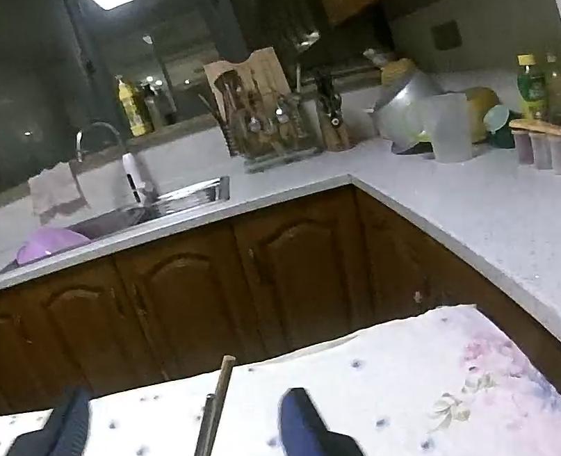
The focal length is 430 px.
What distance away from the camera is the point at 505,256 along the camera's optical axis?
0.51 metres

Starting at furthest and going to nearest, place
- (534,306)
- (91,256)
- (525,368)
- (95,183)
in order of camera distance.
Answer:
(95,183) → (91,256) → (534,306) → (525,368)

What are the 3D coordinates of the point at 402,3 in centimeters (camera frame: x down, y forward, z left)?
(-90.5, 152.1, -53.8)

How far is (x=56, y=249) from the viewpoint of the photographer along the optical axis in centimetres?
131.0

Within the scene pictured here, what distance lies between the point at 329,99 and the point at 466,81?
49.5 cm

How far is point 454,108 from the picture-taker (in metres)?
0.99

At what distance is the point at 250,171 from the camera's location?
1.57 m

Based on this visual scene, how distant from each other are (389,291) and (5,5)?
202.2cm

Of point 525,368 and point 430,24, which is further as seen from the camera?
point 430,24

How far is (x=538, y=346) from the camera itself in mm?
418

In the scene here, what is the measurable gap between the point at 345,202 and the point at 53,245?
0.97m

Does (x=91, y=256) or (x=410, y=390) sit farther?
(x=91, y=256)

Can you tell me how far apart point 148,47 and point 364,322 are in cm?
139.9

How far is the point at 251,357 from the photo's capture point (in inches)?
51.15

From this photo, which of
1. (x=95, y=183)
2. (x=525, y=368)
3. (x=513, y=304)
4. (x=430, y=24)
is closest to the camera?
(x=525, y=368)

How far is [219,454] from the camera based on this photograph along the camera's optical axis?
371mm

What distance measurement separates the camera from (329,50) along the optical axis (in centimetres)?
174.7

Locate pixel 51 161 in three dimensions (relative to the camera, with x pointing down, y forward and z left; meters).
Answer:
(-0.329, 1.734, 1.014)

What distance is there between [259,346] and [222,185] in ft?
1.84

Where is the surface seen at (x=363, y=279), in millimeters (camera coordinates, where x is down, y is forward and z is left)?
(146, 1266, -250)

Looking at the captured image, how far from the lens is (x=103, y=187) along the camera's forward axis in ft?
5.35

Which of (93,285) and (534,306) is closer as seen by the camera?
(534,306)

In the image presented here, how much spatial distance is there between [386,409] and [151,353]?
103.3 centimetres
